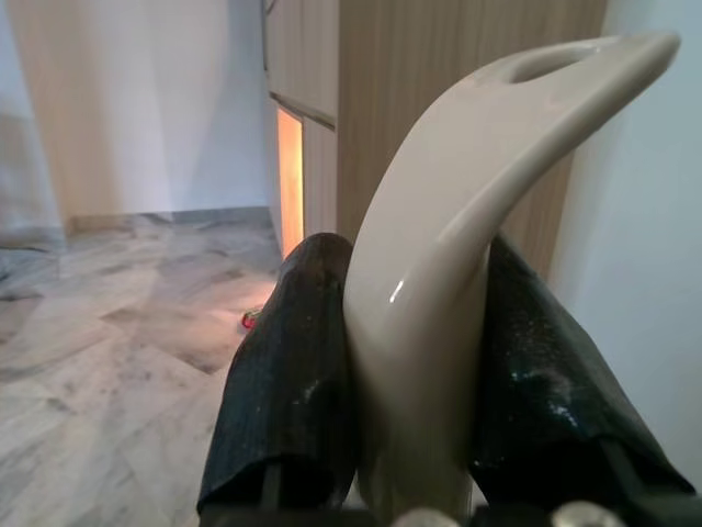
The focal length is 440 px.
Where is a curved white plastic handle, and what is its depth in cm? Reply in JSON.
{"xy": [420, 416], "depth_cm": 6.1}
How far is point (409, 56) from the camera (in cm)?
65.4
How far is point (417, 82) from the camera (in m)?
0.673
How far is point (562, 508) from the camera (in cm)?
6.6
